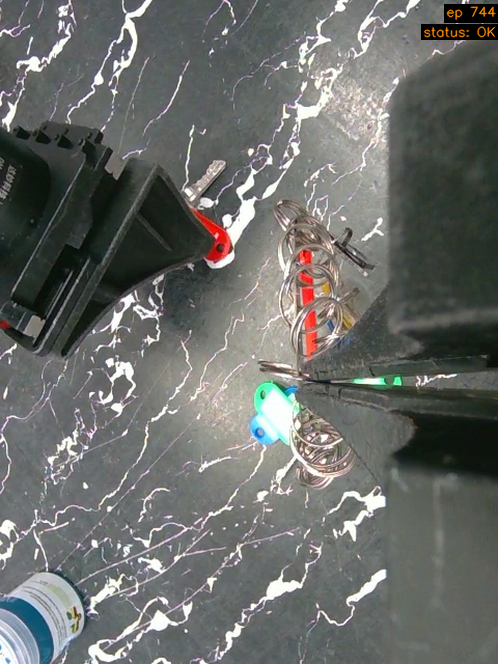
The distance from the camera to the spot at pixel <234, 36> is 29 cm.
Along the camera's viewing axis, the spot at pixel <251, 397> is 30 cm out.
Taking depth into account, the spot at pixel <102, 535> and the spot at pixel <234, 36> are 36 cm apart.
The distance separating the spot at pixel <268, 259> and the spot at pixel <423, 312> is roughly 26 cm.
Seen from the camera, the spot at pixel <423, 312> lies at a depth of 3 cm.
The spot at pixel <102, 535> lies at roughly 34 cm from the camera.
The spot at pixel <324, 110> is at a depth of 27 cm.
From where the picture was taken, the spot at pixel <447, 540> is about 3 cm away.
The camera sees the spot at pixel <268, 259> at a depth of 29 cm.
